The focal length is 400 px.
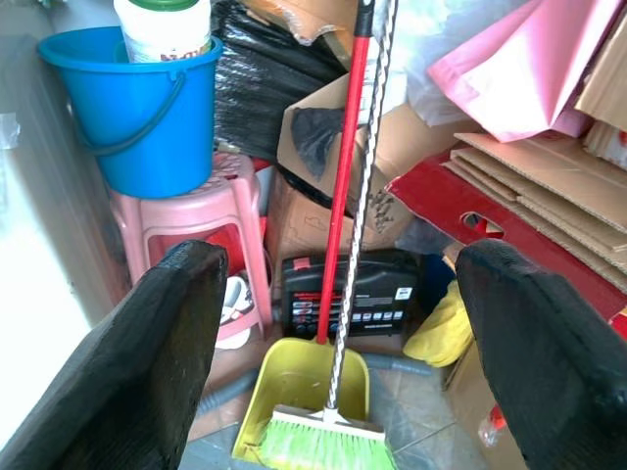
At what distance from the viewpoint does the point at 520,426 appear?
78 mm

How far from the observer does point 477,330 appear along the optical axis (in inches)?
3.73

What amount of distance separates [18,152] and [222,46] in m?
0.351

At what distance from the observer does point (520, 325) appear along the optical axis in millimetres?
74

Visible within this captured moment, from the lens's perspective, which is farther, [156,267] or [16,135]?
[16,135]

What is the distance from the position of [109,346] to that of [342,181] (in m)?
0.603

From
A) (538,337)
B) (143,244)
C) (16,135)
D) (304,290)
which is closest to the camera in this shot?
(538,337)

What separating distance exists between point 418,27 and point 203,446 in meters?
0.886

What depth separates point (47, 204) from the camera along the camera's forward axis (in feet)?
1.594

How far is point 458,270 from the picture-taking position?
103 mm

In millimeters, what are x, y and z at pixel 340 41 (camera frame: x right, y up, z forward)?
(53, 388, 820)

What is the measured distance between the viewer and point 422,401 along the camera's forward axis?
0.881m

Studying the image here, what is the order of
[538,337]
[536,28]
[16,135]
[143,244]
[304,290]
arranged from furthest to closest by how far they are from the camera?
[304,290] → [143,244] → [536,28] → [16,135] → [538,337]

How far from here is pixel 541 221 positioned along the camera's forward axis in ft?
1.348

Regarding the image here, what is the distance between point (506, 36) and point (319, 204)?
1.581 feet

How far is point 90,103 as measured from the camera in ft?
1.921

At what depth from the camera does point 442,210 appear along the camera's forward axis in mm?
481

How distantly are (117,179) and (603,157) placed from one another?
2.315 feet

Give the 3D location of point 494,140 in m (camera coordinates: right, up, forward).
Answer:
(0.226, 0.112, 0.500)

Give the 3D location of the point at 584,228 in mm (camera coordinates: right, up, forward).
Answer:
(255, 0, 375)

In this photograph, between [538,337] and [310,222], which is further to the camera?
[310,222]

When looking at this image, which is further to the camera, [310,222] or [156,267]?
[310,222]

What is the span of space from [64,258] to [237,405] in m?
0.521
